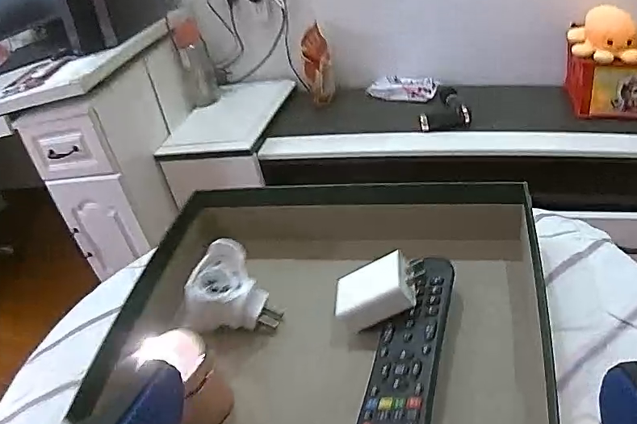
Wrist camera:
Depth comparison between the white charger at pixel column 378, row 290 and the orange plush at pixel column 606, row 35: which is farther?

the orange plush

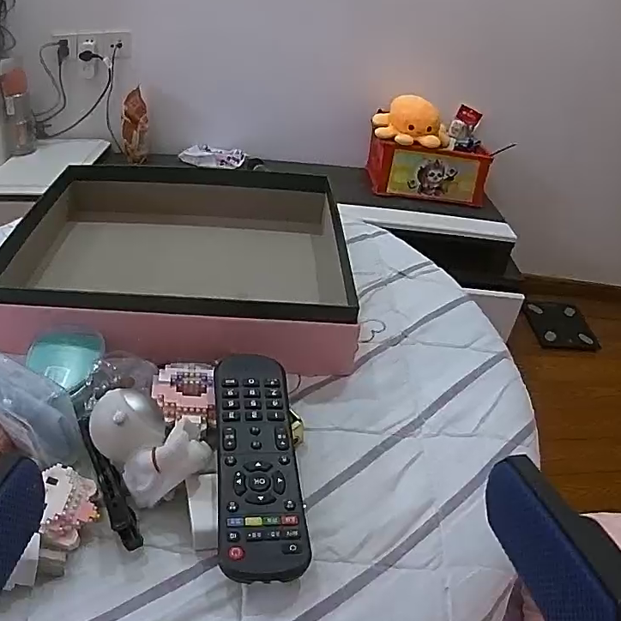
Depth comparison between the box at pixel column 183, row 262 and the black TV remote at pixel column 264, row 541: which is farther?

the box

